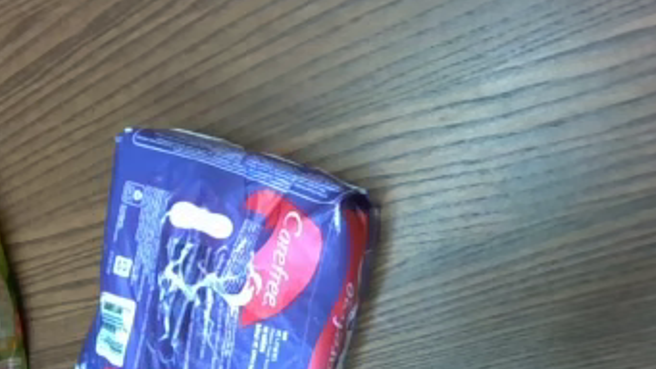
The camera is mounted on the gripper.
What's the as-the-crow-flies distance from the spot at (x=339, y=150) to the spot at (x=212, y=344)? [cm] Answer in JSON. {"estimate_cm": 11.4}
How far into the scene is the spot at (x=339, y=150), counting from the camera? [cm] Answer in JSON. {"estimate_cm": 31.5}
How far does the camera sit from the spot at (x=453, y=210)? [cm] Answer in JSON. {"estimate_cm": 29.8}
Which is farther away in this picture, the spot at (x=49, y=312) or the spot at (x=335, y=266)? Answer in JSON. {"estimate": "spot at (x=49, y=312)"}
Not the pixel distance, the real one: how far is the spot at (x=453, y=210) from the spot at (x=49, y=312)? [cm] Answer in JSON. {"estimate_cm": 24.8}
